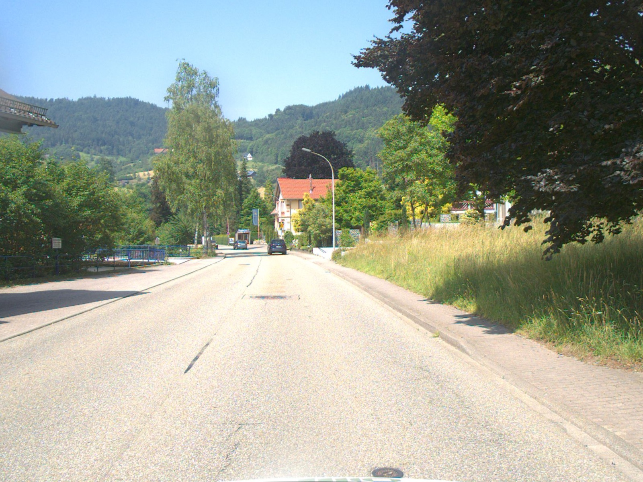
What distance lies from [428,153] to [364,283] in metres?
21.1

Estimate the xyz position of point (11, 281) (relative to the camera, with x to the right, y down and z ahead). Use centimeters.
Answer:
(-1346, 168, 2802)

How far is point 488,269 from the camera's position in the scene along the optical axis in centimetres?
1447

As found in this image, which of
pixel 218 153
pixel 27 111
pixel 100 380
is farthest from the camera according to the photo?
pixel 218 153

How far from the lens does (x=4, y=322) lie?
1291 cm

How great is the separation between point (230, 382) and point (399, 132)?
33.8 metres

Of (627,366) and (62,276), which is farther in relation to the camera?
(62,276)

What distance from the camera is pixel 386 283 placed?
67.8ft

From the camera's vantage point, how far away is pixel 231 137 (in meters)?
70.8

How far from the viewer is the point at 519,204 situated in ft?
31.7

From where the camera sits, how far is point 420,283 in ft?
56.8

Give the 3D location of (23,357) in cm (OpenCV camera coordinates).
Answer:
(-419, 156, 911)

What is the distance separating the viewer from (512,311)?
10454 mm

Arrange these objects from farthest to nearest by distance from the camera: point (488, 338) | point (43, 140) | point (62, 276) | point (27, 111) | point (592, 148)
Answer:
point (62, 276) → point (43, 140) → point (27, 111) → point (488, 338) → point (592, 148)

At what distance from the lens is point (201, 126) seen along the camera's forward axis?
188 ft

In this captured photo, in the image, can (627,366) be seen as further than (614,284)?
No

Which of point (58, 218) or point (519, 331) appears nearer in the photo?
point (519, 331)

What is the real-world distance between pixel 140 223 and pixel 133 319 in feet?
193

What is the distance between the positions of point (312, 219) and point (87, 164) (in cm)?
3150

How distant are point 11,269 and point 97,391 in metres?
24.1

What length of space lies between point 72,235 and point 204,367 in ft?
91.8

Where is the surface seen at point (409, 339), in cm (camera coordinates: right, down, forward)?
(133, 143, 988)

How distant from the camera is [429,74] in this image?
35.8 feet
